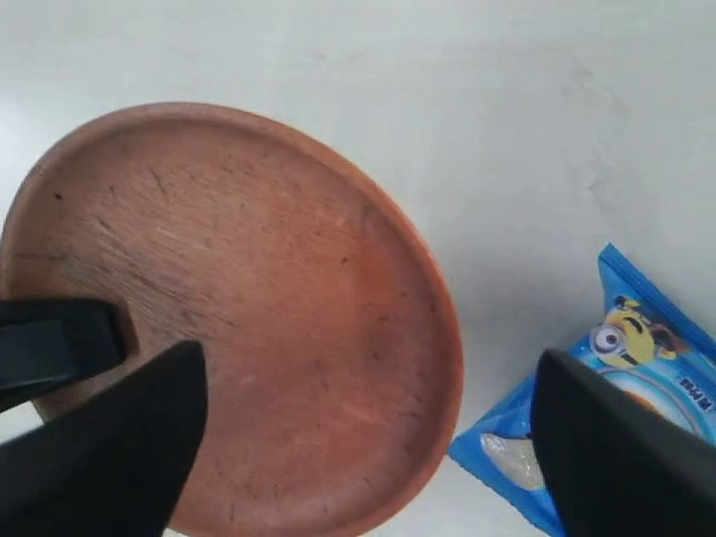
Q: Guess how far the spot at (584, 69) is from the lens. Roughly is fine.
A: 285 millimeters.
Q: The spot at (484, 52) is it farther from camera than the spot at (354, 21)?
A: No.
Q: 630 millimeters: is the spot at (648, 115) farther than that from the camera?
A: No.
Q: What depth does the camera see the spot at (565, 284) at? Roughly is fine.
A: 275 millimeters.
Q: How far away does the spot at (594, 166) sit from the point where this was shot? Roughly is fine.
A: 276 millimeters.
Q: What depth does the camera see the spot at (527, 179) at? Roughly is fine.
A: 292 millimeters.
